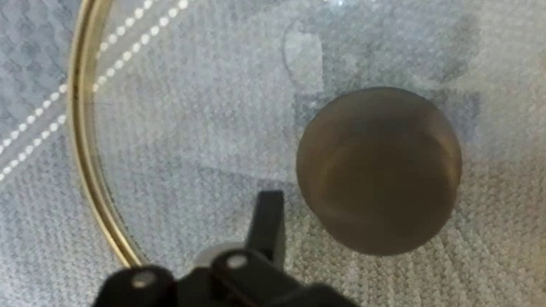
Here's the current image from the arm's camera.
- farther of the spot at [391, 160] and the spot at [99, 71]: The spot at [99, 71].
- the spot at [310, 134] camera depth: 21.3 centimetres.
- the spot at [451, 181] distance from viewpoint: 18.9 centimetres.
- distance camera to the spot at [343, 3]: 21.5 centimetres.
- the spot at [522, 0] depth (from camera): 20.5 centimetres.
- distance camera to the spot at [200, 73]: 23.3 centimetres.
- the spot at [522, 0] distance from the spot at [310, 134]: 10.2 centimetres.
